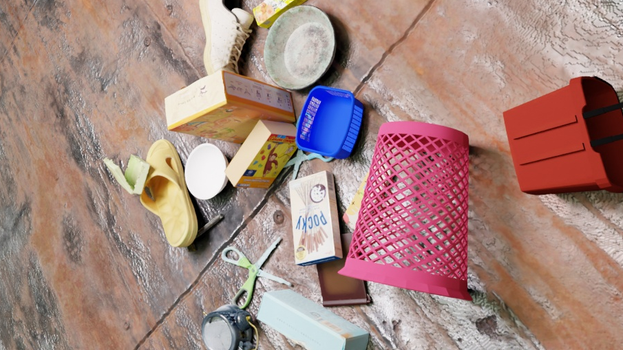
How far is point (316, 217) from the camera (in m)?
1.06
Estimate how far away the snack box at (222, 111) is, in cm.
114.7
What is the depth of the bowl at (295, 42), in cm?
115.4
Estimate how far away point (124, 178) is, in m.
1.31
